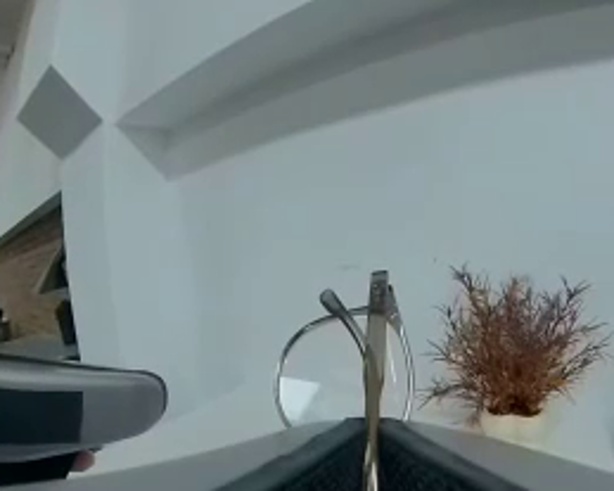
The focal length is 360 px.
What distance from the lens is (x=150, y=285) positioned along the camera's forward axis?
3.176 feet

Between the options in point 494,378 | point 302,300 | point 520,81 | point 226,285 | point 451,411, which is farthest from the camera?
point 226,285

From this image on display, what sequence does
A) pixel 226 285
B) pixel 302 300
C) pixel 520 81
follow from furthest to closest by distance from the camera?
pixel 226 285
pixel 302 300
pixel 520 81

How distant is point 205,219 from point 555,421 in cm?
88.5

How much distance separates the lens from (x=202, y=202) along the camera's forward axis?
93.5 cm

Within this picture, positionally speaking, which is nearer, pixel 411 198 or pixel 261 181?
pixel 411 198

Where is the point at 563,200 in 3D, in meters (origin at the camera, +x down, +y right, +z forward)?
(-0.068, 0.374, 0.438)

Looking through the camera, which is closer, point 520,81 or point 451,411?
point 520,81

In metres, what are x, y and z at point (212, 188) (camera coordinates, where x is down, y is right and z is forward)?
(-0.142, -0.241, 0.909)

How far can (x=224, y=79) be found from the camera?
0.762m

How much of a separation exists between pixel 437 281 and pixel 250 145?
520mm

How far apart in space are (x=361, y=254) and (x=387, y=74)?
33.8 centimetres

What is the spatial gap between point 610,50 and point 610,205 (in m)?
0.241

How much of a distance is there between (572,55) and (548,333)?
42.1 cm

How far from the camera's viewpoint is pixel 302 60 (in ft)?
2.328

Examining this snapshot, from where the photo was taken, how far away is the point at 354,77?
25.43 inches

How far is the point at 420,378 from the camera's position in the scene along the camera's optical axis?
599mm

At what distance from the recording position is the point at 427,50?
553 mm

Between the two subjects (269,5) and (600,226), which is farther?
(269,5)

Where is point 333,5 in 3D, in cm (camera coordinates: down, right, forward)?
(-39.4, 2.9, 52.6)

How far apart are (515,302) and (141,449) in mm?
692

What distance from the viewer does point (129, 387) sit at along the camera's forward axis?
0.135 m

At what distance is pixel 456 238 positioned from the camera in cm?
54.6
